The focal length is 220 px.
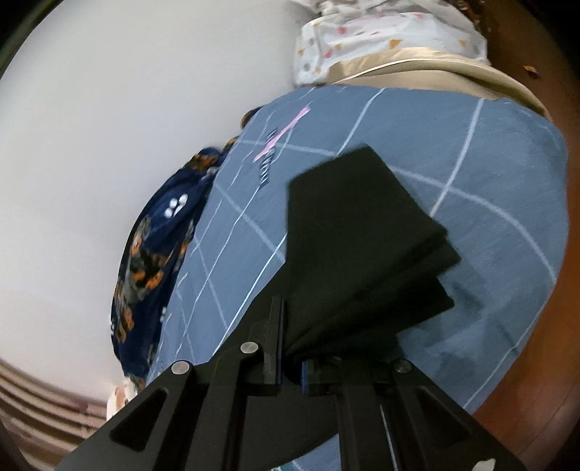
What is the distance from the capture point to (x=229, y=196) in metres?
0.409

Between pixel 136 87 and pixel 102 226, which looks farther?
pixel 102 226

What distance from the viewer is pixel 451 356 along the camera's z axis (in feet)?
0.293

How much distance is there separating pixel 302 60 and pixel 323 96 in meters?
0.421

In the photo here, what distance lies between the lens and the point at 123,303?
20.87 inches

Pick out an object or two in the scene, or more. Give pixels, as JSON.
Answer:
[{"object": "brown wooden floor", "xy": [558, 362]}, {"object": "white spotted cloth", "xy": [363, 40]}, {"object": "bedsheet", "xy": [489, 181]}, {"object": "pants", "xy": [363, 232]}]

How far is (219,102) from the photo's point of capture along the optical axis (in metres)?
0.533

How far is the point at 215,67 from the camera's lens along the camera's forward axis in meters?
0.473

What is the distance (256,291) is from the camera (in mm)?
245

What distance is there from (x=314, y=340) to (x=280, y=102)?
464 millimetres

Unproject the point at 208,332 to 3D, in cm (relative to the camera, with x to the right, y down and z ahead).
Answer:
(-12.1, 13.0, 30.5)

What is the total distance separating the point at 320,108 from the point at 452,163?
21.2 centimetres

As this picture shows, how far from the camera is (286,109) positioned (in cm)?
35.3

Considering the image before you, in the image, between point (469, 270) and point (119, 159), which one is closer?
point (469, 270)

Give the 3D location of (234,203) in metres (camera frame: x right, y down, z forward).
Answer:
(-0.095, -0.075, 0.378)

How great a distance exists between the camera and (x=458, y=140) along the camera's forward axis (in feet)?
0.387

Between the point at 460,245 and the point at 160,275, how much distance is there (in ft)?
1.891

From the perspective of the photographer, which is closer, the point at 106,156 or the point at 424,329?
the point at 424,329
